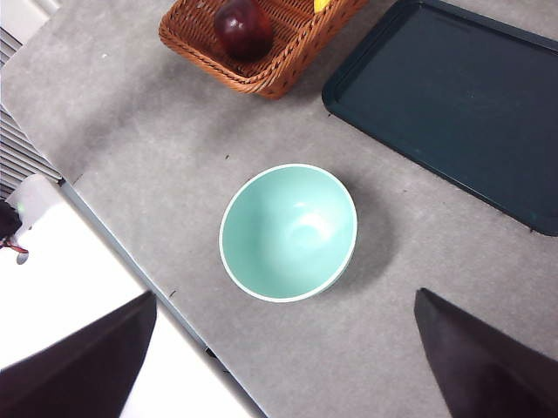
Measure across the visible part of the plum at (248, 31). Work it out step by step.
True size ≈ 6.6 cm
Opposite edges: (214, 31), (272, 31)
Size in the image = 272 − 214 = 58 px
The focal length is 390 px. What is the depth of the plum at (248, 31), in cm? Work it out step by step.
Distance = focal length × true size / size in the image = 390 × 6.6 / 58 = 44.4 cm
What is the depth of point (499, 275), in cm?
31.0
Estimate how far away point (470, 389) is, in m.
0.093
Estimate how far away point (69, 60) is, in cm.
61.5
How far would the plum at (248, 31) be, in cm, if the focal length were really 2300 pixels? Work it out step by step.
Distance = focal length × true size / size in the image = 2300 × 6.6 / 58 = 261.7 cm
